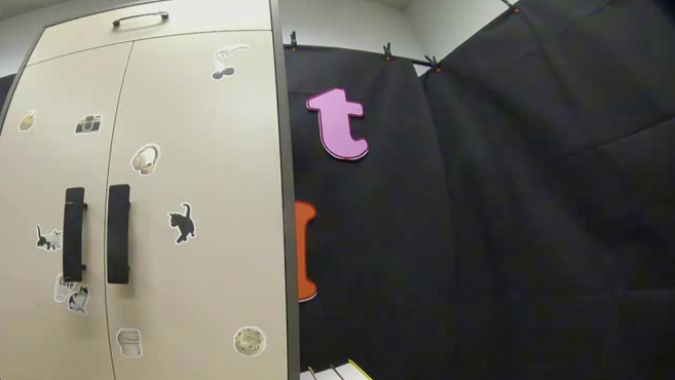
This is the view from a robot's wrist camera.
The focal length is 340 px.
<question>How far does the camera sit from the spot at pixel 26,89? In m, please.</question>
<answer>~0.388 meters</answer>
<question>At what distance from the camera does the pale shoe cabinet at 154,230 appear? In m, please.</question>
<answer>~0.381 meters</answer>
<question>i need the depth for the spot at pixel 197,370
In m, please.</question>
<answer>~0.344 meters</answer>
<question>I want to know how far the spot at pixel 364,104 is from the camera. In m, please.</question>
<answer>~1.137 meters</answer>
